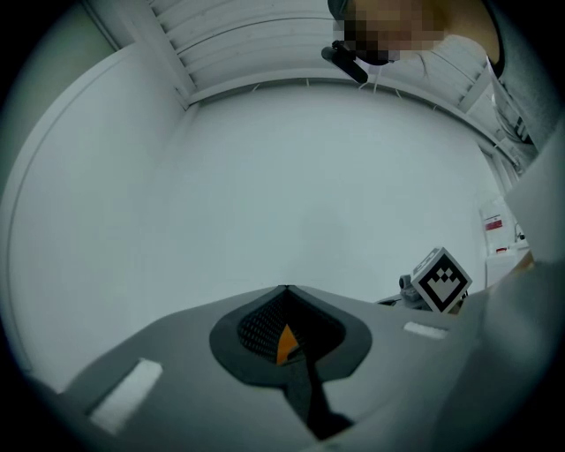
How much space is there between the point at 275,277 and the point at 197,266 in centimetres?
44.0

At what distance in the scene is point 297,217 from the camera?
0.67m

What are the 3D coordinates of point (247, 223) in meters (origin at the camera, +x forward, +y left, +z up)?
(0.684, 0.186, 0.005)

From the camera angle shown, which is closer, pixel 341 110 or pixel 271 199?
pixel 271 199

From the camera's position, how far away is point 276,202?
699 mm

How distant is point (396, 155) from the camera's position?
690mm

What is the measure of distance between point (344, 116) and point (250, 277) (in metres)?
1.29

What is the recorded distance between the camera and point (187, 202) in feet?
2.45

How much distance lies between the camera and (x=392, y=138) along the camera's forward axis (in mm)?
726

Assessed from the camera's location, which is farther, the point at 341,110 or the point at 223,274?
the point at 341,110

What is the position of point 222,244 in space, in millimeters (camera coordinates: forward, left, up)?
(665, 319, -108)

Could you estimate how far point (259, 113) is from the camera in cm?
89.7

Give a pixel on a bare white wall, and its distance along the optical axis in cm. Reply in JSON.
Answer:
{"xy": [264, 177], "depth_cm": 74.3}

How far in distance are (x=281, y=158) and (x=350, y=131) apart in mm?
549

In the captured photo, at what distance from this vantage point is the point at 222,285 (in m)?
0.61

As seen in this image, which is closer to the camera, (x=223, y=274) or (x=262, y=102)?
(x=223, y=274)

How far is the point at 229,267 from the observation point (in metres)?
0.63

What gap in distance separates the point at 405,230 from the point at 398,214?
0.10 m
